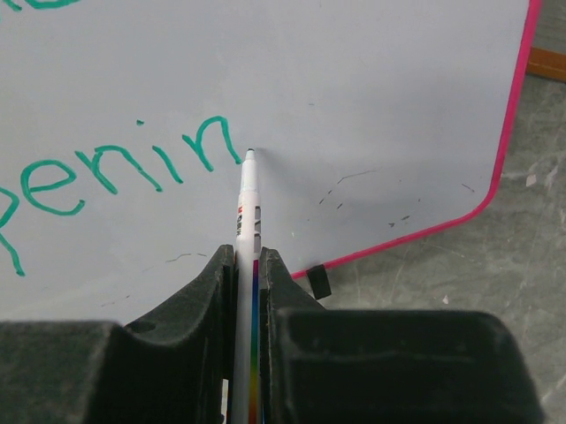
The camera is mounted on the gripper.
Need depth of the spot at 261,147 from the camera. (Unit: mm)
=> 196 millimetres
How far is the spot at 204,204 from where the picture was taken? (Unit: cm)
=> 21.1 centimetres
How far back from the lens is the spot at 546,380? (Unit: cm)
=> 28.8 centimetres
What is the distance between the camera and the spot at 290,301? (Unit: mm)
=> 94 millimetres
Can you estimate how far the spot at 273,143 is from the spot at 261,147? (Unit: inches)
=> 0.3 inches
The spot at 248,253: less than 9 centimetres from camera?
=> Nope
